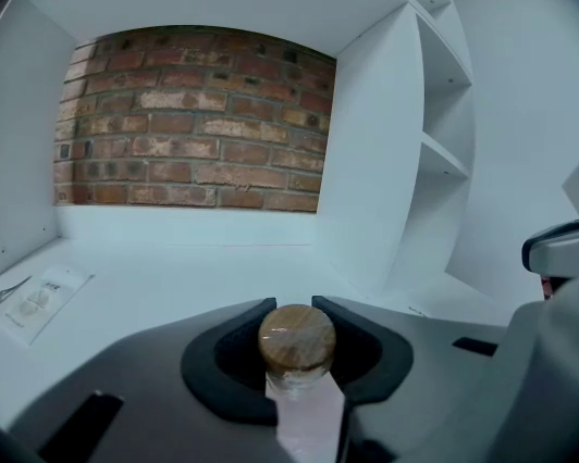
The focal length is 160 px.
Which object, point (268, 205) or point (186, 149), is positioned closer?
point (186, 149)

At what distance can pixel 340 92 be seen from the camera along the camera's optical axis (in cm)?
28.6

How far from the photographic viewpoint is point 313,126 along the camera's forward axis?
40.2 centimetres

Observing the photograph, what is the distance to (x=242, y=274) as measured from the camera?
26.8cm

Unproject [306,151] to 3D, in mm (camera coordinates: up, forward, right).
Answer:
(221, 422, 47)

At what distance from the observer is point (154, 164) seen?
12.10 inches

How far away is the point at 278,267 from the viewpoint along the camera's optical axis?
0.301 meters

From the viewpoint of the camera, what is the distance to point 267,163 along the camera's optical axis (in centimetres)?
40.0

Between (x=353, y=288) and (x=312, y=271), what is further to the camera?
(x=312, y=271)

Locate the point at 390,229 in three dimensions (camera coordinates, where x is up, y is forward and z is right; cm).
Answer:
(0.1, 21.3, 14.3)

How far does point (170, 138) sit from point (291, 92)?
12.85 inches

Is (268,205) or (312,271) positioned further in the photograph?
(268,205)

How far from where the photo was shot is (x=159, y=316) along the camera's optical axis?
6.01 inches

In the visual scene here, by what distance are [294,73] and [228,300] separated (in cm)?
54.0

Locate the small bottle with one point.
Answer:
(296, 338)

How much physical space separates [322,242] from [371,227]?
149 millimetres

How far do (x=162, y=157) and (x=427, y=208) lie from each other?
2.236 ft

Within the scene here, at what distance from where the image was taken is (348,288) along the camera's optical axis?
26.6 centimetres
